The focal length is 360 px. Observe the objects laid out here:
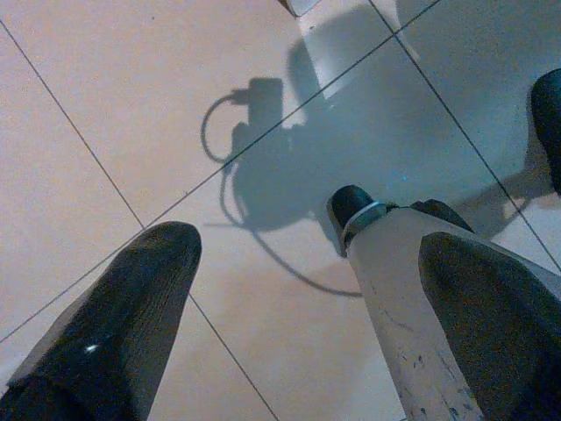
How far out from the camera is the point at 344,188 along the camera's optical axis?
58.4cm

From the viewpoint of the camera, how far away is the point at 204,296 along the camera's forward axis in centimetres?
65.1

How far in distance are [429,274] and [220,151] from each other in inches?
21.49

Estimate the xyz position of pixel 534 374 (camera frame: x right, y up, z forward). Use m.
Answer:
(0.043, -0.028, 0.061)

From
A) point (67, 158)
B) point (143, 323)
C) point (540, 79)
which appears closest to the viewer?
point (143, 323)

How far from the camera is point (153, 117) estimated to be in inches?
24.38

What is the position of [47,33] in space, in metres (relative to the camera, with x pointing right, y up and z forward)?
(-0.416, 0.317, 0.629)

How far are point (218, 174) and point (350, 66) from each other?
0.279 meters

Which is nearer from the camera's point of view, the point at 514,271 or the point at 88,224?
the point at 514,271

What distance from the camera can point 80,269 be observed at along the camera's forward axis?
675 mm

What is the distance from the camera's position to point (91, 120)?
63.7cm

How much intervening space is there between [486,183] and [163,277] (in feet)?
1.985

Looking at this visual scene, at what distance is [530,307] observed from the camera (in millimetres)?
65

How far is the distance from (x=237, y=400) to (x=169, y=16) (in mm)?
685

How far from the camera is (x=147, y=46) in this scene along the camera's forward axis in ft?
1.975

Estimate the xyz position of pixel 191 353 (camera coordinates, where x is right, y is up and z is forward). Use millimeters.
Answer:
(-171, -260, 668)

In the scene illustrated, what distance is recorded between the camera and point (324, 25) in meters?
0.565

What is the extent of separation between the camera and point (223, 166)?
2.025 feet

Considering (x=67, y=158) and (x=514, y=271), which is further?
(x=67, y=158)

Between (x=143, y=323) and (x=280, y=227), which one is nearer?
(x=143, y=323)

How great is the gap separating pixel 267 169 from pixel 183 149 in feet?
0.496

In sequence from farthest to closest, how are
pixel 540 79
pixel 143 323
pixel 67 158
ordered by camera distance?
pixel 67 158 → pixel 540 79 → pixel 143 323

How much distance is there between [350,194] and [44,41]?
1.972 ft
